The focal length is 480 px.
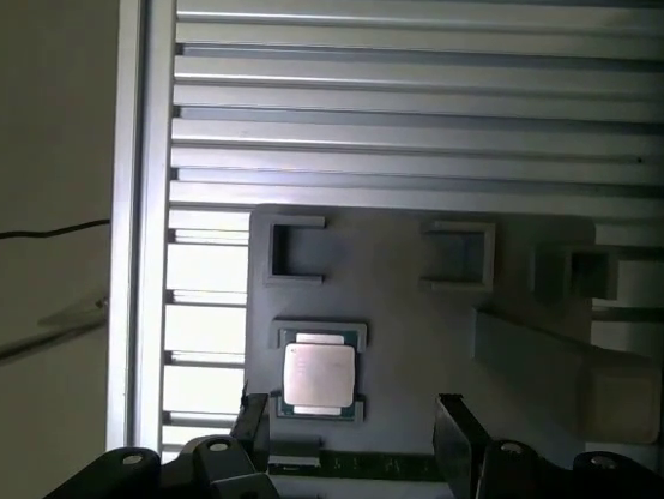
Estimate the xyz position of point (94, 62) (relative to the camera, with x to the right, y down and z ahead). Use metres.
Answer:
(-0.568, -0.444, 1.116)

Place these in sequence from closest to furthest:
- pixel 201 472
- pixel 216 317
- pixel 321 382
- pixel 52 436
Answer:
pixel 201 472, pixel 321 382, pixel 216 317, pixel 52 436

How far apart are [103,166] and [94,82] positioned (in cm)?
20.1

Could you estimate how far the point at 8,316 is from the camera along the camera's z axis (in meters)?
1.107

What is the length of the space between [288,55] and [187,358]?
0.205 meters

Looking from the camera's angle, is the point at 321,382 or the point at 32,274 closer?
the point at 321,382

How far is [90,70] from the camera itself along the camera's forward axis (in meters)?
1.116

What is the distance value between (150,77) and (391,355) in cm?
23.5

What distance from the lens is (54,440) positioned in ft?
3.621

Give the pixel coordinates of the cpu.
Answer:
(318, 377)

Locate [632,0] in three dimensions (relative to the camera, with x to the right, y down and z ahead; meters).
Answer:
(0.189, -0.157, 0.307)

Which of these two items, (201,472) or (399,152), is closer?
(201,472)

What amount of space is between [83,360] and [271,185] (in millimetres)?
1025

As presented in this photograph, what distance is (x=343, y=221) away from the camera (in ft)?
0.978

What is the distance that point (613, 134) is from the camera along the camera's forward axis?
30.8 centimetres

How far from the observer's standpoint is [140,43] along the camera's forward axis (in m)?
0.302

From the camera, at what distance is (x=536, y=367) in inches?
8.00

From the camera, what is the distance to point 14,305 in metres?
1.108
